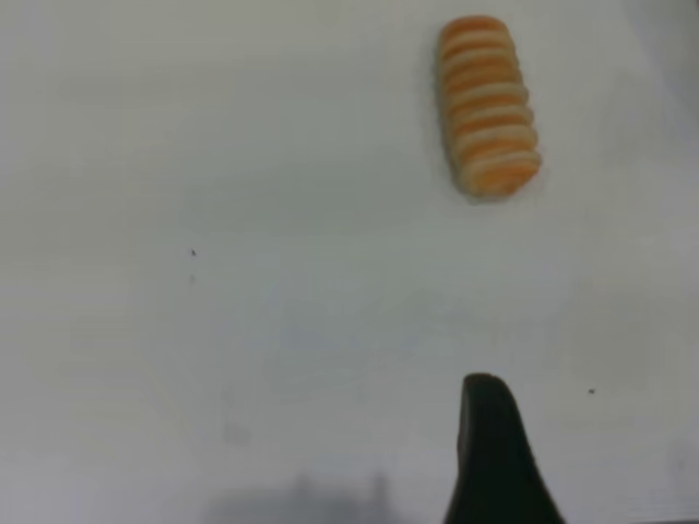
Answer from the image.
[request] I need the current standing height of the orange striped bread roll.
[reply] approx. 44 millimetres
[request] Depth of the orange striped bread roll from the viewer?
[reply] approx. 482 millimetres
